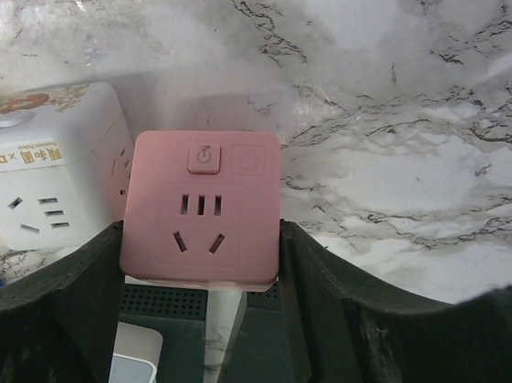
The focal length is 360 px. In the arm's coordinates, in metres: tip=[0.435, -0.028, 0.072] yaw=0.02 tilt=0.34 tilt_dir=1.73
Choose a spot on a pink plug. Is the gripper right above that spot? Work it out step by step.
Pink plug: at (203, 212)
Going straight down, the gripper lands at: (208, 228)
Offset right in the picture ≈ -0.001 m
Offset up in the picture ≈ 0.014 m
Picture right, in the arm's axes = (cos(yaw), sin(yaw)) = (cos(0.02), sin(0.02)) = (1.000, 0.020)
Picture up, in the arm's axes = (-sin(yaw), cos(yaw)) = (-0.020, 1.000)
Move = offset right * picture right + offset up * picture up = -0.001 * (1.000, 0.020) + 0.014 * (-0.020, 1.000) = (-0.001, 0.014) m
Goal = tip + move = (0.435, -0.028) + (-0.001, 0.014) = (0.434, -0.014) m
Length of the move = sqrt((-0.001)^2 + 0.014^2) = 0.014 m
Lined up (within 0.02 m)? 0.014 < 0.02, so yes
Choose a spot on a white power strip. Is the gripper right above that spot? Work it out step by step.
White power strip: at (44, 160)
Going straight down, the gripper lands at: (208, 228)
Offset right in the picture ≈ -0.060 m
Offset up in the picture ≈ 0.033 m
Picture right, in the arm's axes = (cos(yaw), sin(yaw)) = (cos(0.02), sin(0.02)) = (1.000, 0.020)
Picture up, in the arm's axes = (-sin(yaw), cos(yaw)) = (-0.020, 1.000)
Move = offset right * picture right + offset up * picture up = -0.060 * (1.000, 0.020) + 0.033 * (-0.020, 1.000) = (-0.061, 0.032) m
Goal = tip + move = (0.435, -0.028) + (-0.061, 0.032) = (0.374, 0.004) m
Length of the move = sqrt((-0.061)^2 + 0.032^2) = 0.069 m
Lined up (within 0.02 m)? 0.069 >= 0.02, so no
